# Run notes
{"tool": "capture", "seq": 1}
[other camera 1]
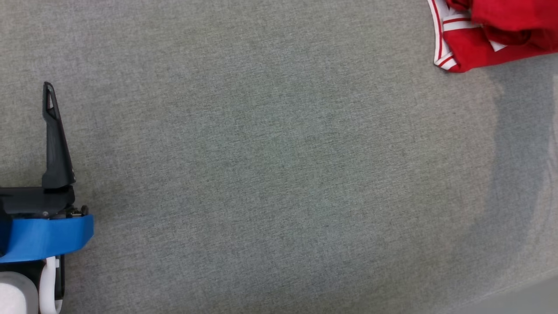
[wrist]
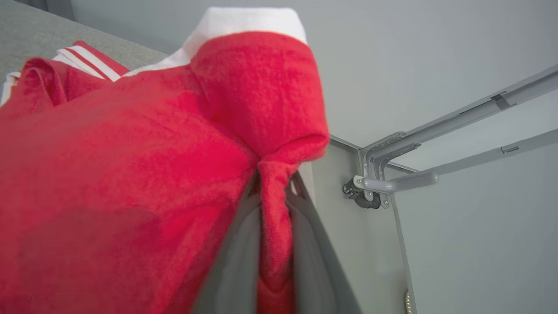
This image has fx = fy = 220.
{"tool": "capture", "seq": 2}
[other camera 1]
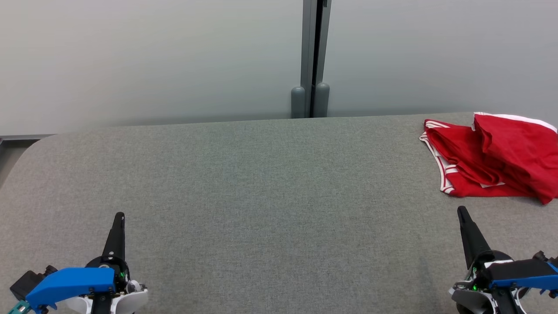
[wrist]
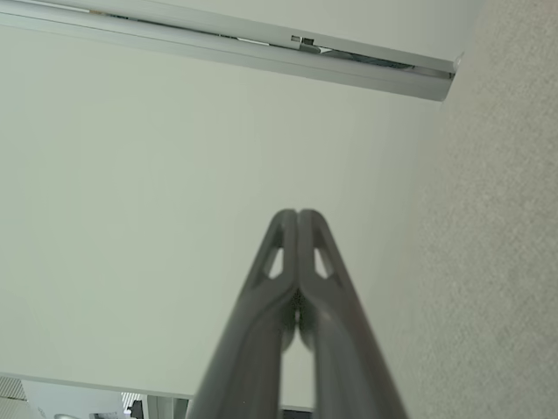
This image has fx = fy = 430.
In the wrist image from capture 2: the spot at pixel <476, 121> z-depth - 30 centimetres.
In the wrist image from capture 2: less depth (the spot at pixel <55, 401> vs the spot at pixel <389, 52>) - The spot at pixel <389, 52>.
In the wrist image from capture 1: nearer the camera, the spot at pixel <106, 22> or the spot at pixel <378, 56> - The spot at pixel <106, 22>.
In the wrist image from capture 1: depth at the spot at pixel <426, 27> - 42 centimetres.
